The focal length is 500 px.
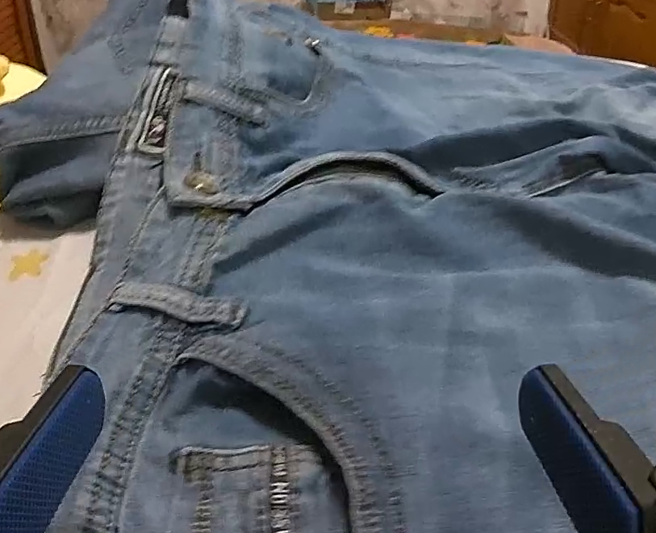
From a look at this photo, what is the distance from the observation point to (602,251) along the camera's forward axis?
0.738 ft

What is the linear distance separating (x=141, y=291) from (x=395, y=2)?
216.8 cm

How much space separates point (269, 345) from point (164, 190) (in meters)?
0.10

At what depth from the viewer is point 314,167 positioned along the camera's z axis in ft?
0.82

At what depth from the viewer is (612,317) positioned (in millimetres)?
204

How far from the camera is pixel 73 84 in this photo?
0.959 feet

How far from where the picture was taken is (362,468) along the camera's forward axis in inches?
5.66

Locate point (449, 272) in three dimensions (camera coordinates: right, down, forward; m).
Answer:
(0.054, 0.003, 0.219)

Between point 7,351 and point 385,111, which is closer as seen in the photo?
point 7,351

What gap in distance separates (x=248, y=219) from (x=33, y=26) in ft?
4.07

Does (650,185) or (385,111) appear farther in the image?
(385,111)

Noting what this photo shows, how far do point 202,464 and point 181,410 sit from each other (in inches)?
0.92

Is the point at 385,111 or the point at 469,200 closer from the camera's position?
the point at 469,200

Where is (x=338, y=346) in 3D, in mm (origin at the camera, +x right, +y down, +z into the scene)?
(4, 28, 177)

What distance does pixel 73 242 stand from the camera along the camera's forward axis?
0.25 m

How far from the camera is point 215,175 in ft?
0.81

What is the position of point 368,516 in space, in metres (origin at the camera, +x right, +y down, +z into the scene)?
(0.012, 0.073, 0.133)

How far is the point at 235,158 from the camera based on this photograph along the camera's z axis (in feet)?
0.86

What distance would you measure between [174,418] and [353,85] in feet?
0.92

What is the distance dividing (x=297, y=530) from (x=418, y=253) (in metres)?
0.13

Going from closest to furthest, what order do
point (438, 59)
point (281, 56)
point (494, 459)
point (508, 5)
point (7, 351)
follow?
point (494, 459)
point (7, 351)
point (281, 56)
point (438, 59)
point (508, 5)

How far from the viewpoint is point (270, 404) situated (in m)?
0.17

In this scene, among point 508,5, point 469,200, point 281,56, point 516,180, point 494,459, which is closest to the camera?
point 494,459
